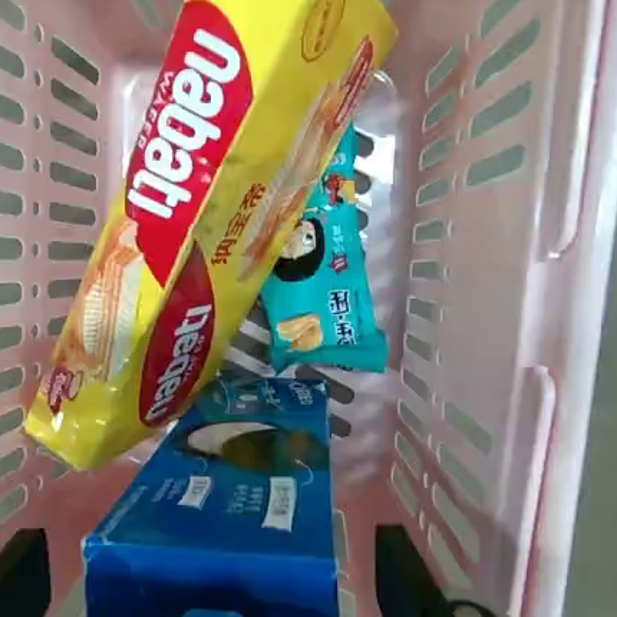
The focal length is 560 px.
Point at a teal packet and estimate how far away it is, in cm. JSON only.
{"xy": [326, 283], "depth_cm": 25.0}
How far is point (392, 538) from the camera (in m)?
0.127
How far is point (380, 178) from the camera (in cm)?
27.9
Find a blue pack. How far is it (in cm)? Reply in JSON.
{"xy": [217, 541], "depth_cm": 12.8}
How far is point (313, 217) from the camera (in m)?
0.249
